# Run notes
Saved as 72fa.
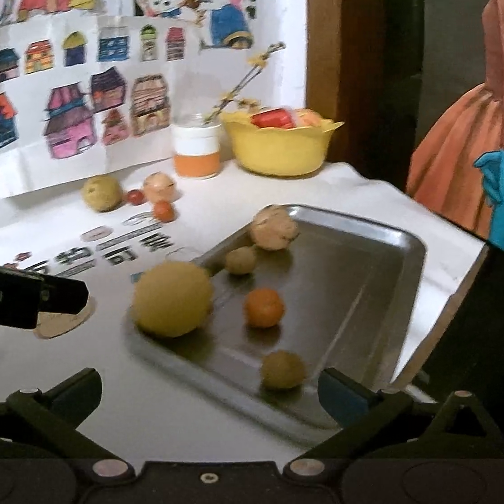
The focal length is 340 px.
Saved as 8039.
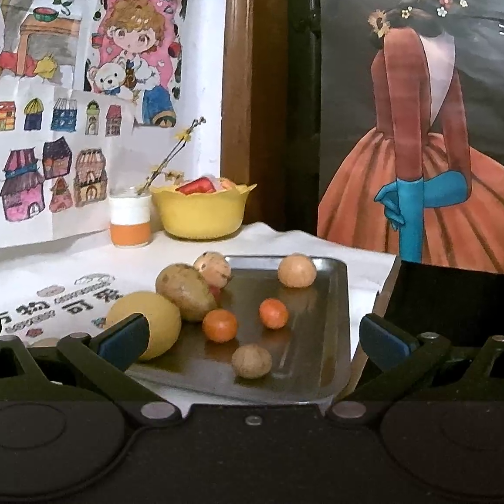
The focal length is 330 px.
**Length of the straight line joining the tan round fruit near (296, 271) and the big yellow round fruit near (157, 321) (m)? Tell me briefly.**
0.197 m

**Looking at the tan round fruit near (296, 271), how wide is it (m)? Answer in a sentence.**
I'd say 0.048 m.

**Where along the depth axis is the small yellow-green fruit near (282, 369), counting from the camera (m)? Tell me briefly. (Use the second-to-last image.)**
0.207 m or so.

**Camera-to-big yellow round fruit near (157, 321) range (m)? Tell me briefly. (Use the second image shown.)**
About 0.240 m.

